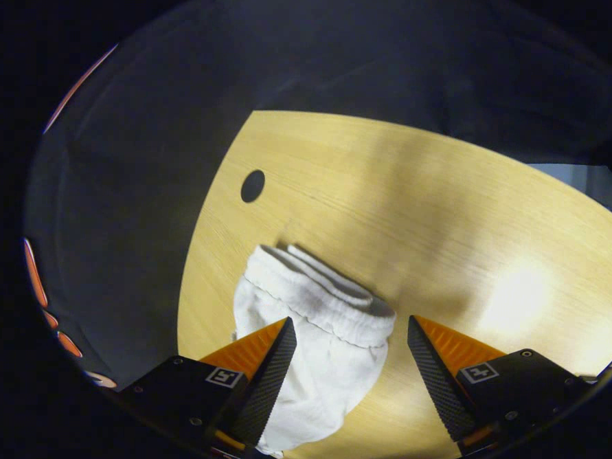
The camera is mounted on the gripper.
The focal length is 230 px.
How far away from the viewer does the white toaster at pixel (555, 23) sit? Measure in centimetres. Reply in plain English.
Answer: I'd need a view that shows the white toaster, and this one doesn't.
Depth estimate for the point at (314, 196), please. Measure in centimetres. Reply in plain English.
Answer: It's about 27.6 centimetres away.
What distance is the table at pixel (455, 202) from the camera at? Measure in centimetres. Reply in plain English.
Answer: Depth: 18.0 centimetres.
